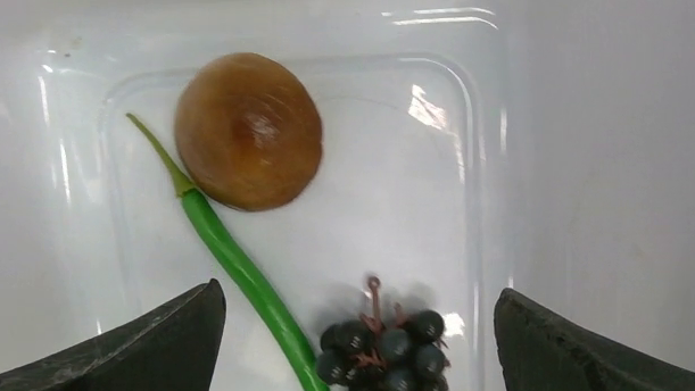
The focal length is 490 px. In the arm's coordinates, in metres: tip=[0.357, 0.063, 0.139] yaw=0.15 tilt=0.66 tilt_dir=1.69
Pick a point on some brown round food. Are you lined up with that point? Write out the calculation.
Brown round food: pixel (246, 117)
Going straight down, the gripper lands at: (357, 225)
Gap right in the picture ≈ -0.051 m
Gap up in the picture ≈ 0.057 m
Picture right, in the arm's axes = (cos(yaw), sin(yaw)) = (cos(0.15), sin(0.15)) = (0.989, 0.149)
Picture up, in the arm's axes = (-sin(yaw), cos(yaw)) = (-0.149, 0.989)
Move = gap right * picture right + gap up * picture up = -0.051 * (0.989, 0.149) + 0.057 * (-0.149, 0.989) = (-0.059, 0.049) m
Goal = tip + move = (0.357, 0.063) + (-0.059, 0.049) = (0.298, 0.112) m
Length of the move = sqrt((-0.059)^2 + 0.049^2) = 0.077 m
Lined up (within 0.02 m)? 0.077 >= 0.02, so no
